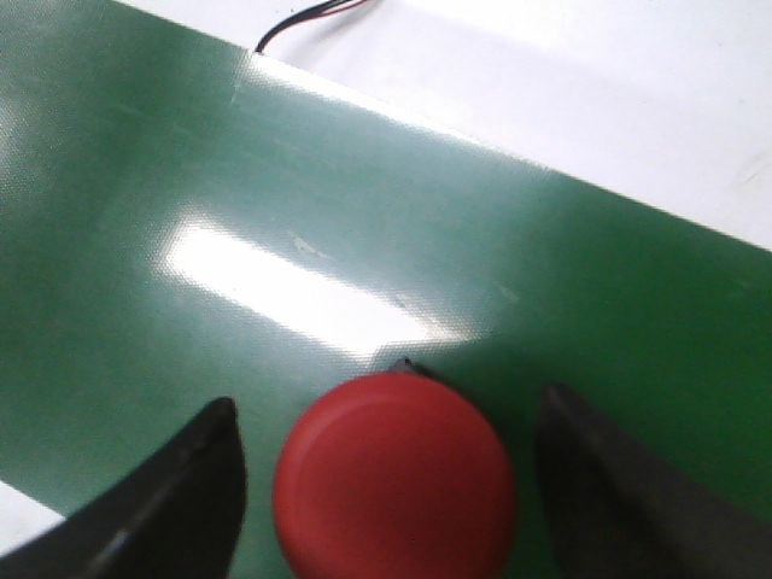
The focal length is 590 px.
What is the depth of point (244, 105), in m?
0.188
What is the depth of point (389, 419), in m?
0.108
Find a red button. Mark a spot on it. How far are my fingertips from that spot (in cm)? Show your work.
Where the fingertips would meet: pixel (397, 438), depth ≈ 11.7 cm
Red button: pixel (395, 481), depth ≈ 10.3 cm
Ahead = object depth − fingertip depth = 10.3 − 11.7 = -1.4 cm
Right of the fingertips ≈ -0.1 cm
Down from the fingertips ≈ 0.4 cm
Distance = √(ahead² + right² + down²) = √((-1.4)² + (-0.1)² + 0.4²) = 1.5 cm
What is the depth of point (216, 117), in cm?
18.8
